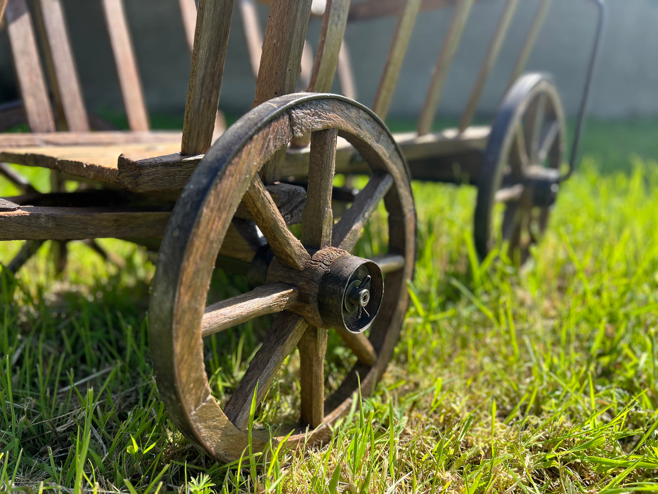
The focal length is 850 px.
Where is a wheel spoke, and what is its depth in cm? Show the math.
Position in the image: (264, 366)
Edge pixels: (232, 421), (296, 315)
Apparent span = √((296 − 232)² + (421 − 315)²) = 124 px
Real span ≈ 13.4 cm
Depth = focal length × real span / apparent span = 850 × 13.4 / 124 = 91.9 cm
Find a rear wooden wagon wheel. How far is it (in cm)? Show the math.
Position in the image: (281, 273)
Edge pixels: (215, 457), (344, 99)
Apparent span = √((344 − 215)² + (457 − 99)²) = 381 px
Real span ≈ 40.8 cm
Depth = focal length × real span / apparent span = 850 × 40.8 / 381 = 91.0 cm
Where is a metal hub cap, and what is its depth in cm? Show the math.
Position in the image: (350, 294)
Edge pixels: (341, 328), (360, 257)
Apparent span = √((360 − 341)² + (328 − 257)²) = 73 px
Real span ≈ 8.0 cm
Depth = focal length × real span / apparent span = 850 × 8.0 / 73 = 93.2 cm
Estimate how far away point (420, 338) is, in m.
1.268
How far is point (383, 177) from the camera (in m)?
1.053
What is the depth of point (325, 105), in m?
0.905
